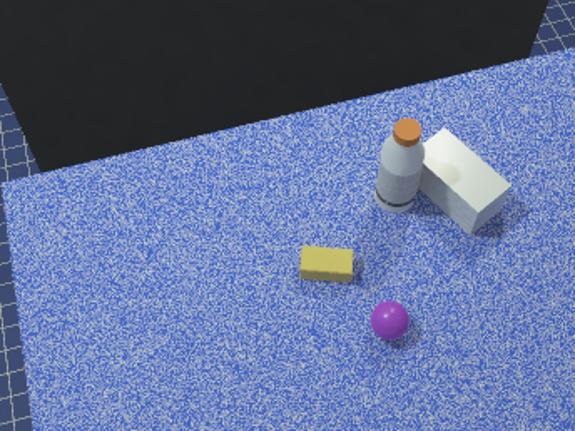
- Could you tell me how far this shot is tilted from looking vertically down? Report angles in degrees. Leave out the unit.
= 29
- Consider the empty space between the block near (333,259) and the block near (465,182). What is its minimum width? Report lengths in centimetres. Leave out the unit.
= 13
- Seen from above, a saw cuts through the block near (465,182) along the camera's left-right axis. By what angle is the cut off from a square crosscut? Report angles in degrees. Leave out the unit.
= 40
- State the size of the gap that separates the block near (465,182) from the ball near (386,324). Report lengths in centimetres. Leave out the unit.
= 14
